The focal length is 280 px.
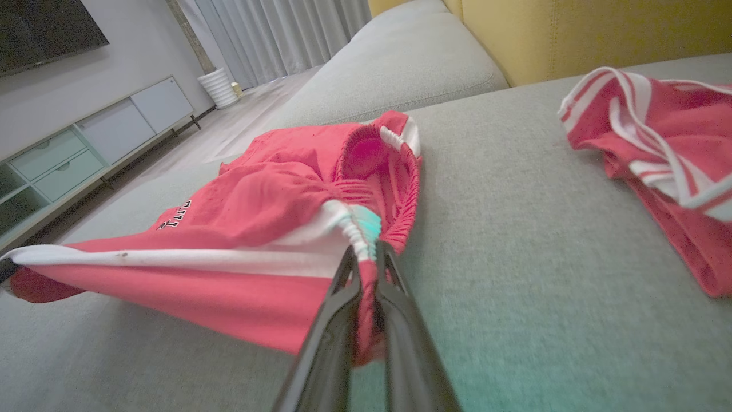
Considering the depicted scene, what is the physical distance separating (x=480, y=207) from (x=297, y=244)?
0.12 meters

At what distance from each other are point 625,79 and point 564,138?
0.06 m

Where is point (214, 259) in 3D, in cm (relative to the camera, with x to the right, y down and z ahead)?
(-7.7, 1.6, 14.1)

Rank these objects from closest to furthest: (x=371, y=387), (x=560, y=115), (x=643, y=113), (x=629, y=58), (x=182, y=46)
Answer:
(x=371, y=387), (x=643, y=113), (x=560, y=115), (x=629, y=58), (x=182, y=46)

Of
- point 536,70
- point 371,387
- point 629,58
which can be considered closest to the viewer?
point 371,387

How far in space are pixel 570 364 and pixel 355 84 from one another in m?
0.65

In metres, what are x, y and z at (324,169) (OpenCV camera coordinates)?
(-0.029, -0.042, 0.197)

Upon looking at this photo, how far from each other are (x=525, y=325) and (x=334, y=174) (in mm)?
139

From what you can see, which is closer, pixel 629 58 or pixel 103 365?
pixel 103 365

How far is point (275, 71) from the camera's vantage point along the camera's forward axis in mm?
3664

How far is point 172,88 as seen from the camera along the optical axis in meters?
2.42

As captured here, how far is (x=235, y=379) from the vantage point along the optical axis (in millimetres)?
159

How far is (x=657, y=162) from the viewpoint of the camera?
147 mm

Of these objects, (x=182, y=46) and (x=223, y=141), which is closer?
(x=223, y=141)

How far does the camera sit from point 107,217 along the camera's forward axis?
43.6 centimetres

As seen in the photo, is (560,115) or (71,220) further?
(71,220)

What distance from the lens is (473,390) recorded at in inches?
4.74

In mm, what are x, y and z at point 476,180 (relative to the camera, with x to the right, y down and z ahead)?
(82, -36, 208)

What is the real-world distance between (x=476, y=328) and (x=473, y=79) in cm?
52.8

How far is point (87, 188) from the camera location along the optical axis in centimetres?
183.2

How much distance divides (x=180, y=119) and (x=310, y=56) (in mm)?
1826

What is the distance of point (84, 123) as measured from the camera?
1.79 meters

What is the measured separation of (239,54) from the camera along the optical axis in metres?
3.58
